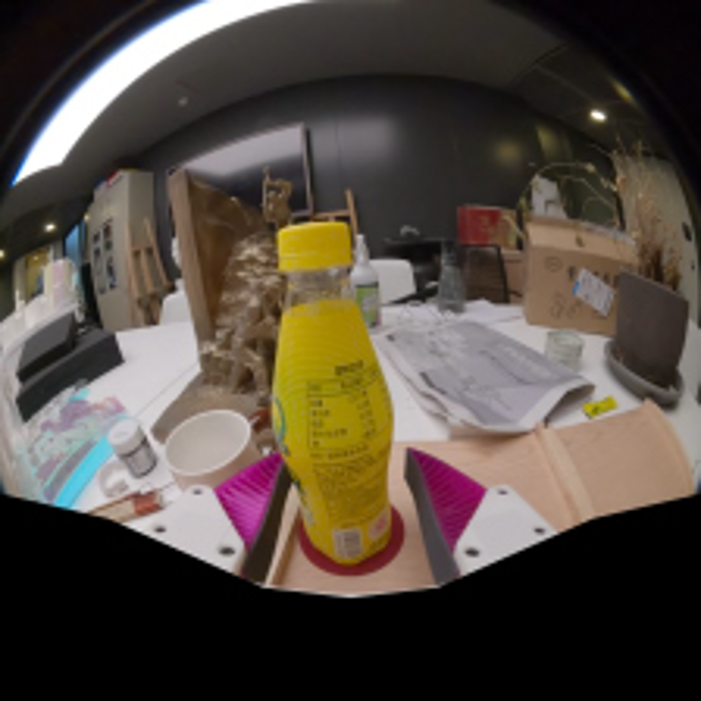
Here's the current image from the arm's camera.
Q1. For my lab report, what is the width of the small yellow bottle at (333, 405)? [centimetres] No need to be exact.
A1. roughly 5 centimetres

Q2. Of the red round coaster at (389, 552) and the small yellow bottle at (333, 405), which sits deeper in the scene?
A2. That's the red round coaster.

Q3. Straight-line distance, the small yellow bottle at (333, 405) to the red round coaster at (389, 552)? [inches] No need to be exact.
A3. approx 6 inches

